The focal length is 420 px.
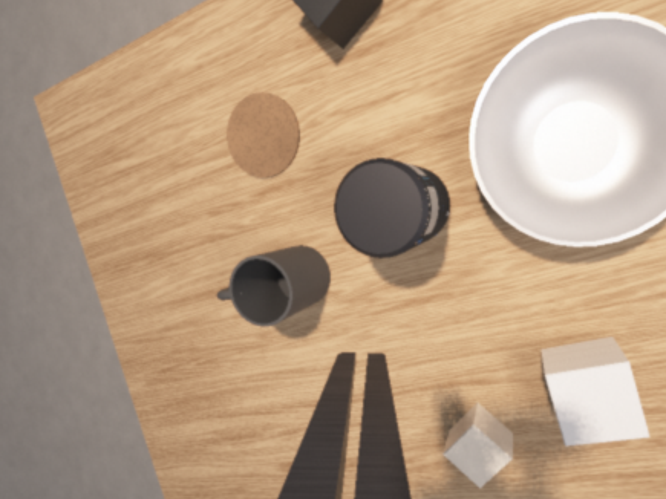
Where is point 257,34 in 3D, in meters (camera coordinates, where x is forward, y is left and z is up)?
(0.454, 0.074, 0.221)

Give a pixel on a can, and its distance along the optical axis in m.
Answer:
(389, 207), 0.305 m

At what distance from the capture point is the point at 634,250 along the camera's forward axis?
1.092 ft

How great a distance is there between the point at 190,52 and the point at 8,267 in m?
1.708

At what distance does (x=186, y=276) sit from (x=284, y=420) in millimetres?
208

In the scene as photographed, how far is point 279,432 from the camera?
508 mm

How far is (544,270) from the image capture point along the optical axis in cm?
36.5

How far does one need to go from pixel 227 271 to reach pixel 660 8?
1.564ft

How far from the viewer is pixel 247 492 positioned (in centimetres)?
54.0

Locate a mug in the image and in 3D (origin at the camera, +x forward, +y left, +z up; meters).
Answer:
[270,290], at (0.460, 0.064, -0.043)

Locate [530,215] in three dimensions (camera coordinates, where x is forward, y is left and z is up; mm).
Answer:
(341, -167, 29)

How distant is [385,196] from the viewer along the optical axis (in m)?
0.306

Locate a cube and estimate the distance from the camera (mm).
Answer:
[479, 446], 365 mm

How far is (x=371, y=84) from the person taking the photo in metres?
0.411

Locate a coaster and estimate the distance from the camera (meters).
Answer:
[264,135], 0.462 meters

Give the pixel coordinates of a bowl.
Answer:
[593, 129]

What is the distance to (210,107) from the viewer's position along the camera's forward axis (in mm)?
489

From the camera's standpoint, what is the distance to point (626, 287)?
0.338m

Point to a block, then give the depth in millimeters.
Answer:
[593, 392], 305 millimeters
